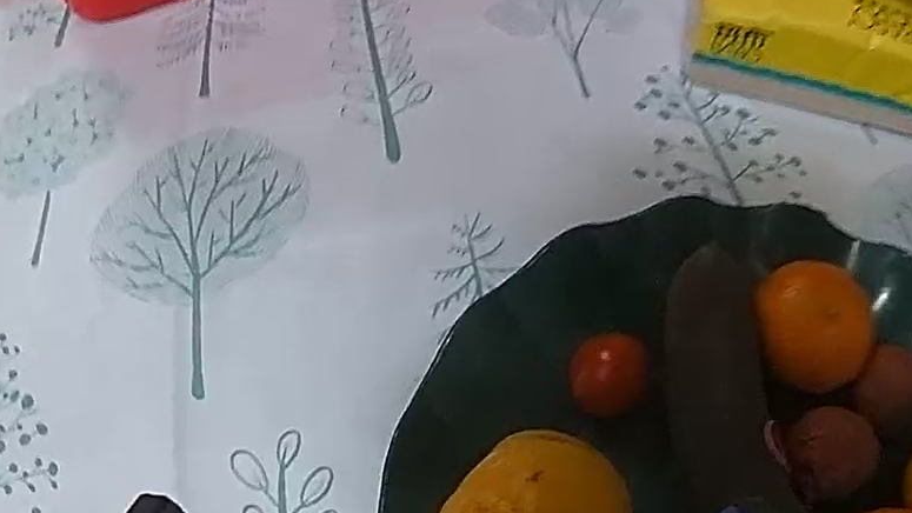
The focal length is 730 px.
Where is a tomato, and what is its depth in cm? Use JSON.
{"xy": [612, 361], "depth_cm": 21.9}
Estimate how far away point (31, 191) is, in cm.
30.8
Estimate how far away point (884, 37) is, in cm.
25.0
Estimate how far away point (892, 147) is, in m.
0.28
